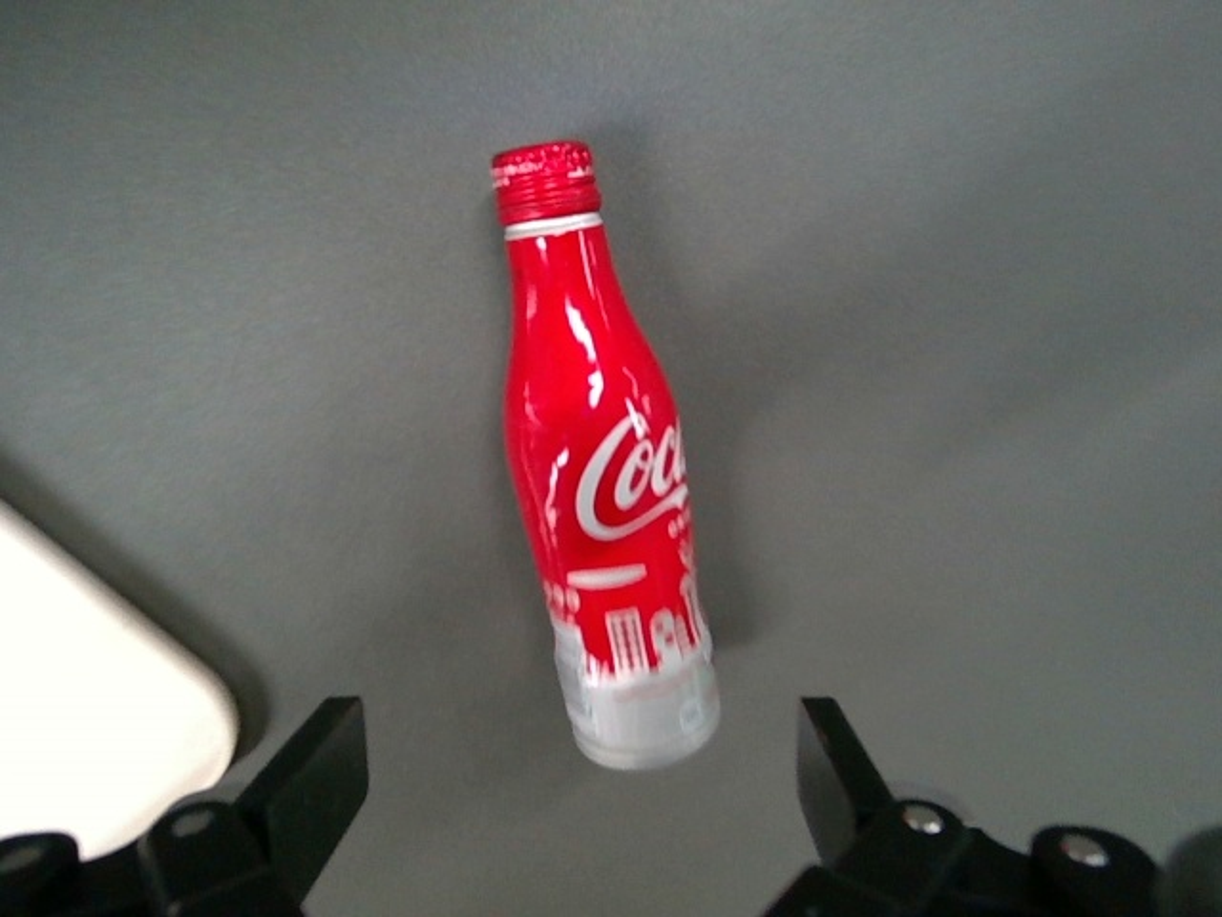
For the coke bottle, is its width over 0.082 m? No
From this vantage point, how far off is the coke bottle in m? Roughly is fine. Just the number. 0.19
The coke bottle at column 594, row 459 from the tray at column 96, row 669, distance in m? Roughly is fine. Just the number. 0.19
